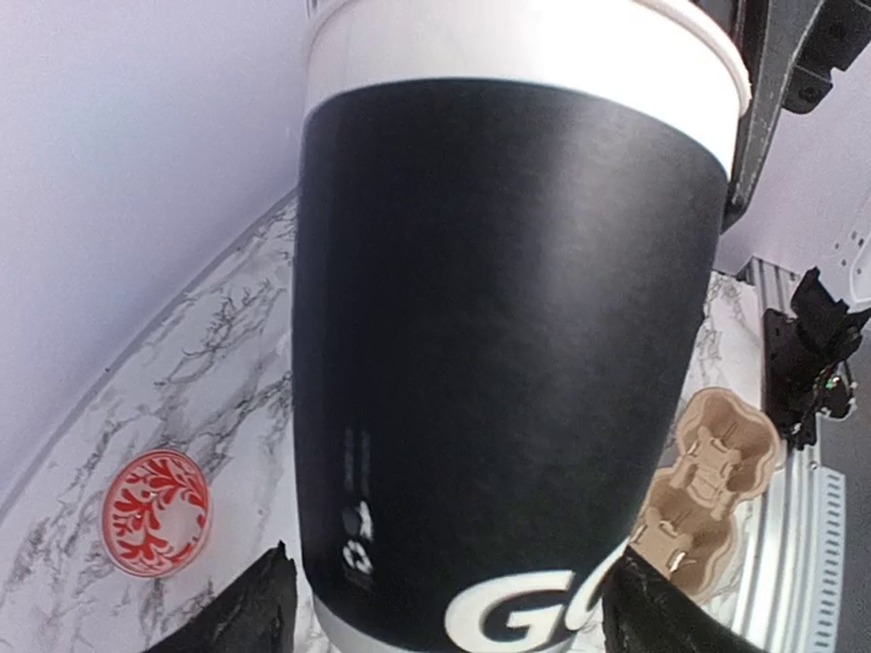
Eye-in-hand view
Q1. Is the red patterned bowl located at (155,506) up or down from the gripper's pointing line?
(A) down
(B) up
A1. A

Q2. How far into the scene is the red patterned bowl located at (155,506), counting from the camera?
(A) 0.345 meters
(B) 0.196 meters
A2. A

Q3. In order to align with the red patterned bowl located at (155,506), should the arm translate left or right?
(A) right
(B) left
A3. B

